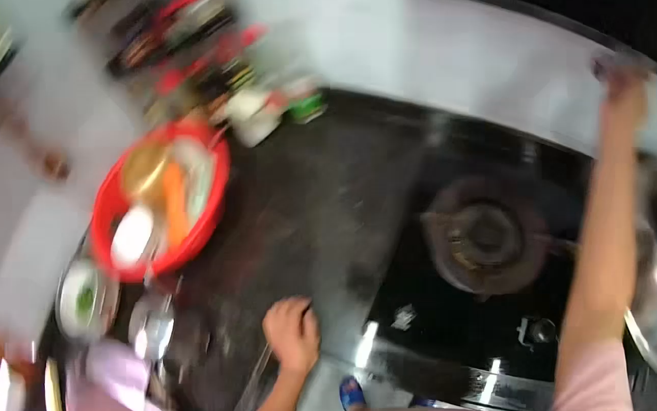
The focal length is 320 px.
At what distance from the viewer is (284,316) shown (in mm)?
530

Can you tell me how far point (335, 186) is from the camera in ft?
2.288

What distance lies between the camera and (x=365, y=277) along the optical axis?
1.874 feet

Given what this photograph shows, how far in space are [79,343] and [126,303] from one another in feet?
0.550

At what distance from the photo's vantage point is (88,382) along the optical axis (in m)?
0.506

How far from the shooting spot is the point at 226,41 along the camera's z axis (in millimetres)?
636

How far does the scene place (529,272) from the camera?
485 mm

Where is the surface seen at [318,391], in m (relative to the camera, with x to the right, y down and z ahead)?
(-0.044, 0.764, 1.136)

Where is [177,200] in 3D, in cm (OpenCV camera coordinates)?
(-33.1, -1.1, 63.4)

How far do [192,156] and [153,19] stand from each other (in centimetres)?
34.3

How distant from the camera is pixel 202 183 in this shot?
0.672 metres

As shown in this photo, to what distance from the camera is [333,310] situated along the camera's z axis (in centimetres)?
53.0

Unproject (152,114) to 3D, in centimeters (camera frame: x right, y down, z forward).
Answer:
(-45.4, -23.3, 69.2)

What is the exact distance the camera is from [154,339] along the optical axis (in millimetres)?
477
